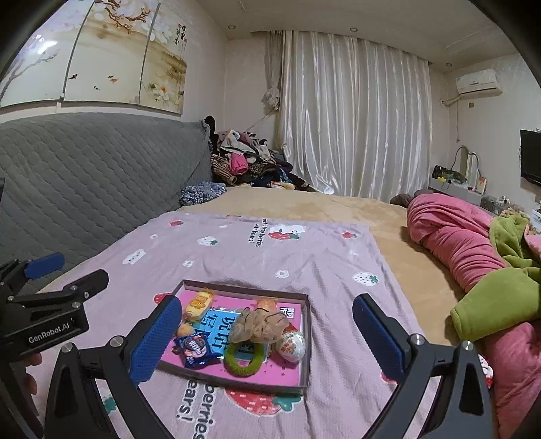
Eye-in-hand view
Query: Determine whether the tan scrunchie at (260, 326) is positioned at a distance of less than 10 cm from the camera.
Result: No.
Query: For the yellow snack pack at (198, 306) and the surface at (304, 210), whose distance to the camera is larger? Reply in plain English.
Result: The surface at (304, 210) is deeper.
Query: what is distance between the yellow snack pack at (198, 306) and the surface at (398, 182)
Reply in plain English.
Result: Somewhere around 290.9 cm.
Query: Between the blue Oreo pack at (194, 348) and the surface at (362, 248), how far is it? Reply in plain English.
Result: It's about 62.6 cm.
